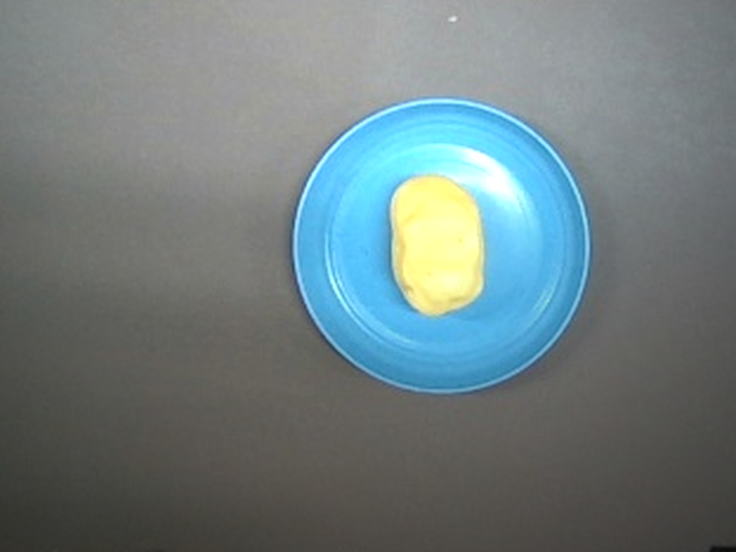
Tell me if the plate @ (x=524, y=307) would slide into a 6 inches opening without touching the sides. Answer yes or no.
No
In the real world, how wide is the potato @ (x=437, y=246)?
The potato @ (x=437, y=246) measures 2.3 inches across.
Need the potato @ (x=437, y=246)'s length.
Based on the photo, the length of the potato @ (x=437, y=246) is estimated at 3.7 inches.
